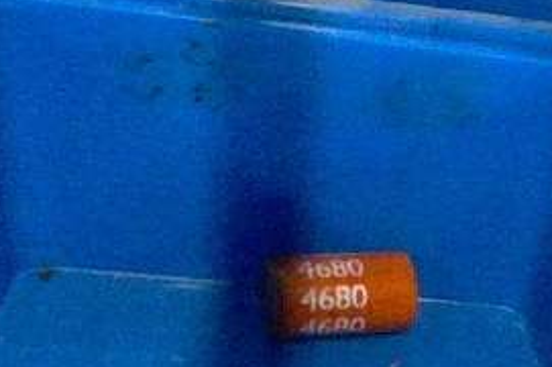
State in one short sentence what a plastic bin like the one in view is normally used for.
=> It is normally used for storing or carrying items.
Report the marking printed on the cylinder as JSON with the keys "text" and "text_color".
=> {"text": "4680", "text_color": "white"}
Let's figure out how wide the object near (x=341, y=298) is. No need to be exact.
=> 43 mm.
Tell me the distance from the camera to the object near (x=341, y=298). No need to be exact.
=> 436 mm.
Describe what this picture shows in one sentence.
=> An orange cylinder with white numbers printed on it lies against a blue plastic-looking surface, which appears to be the inside of a bin.
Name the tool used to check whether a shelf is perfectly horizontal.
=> A spirit level
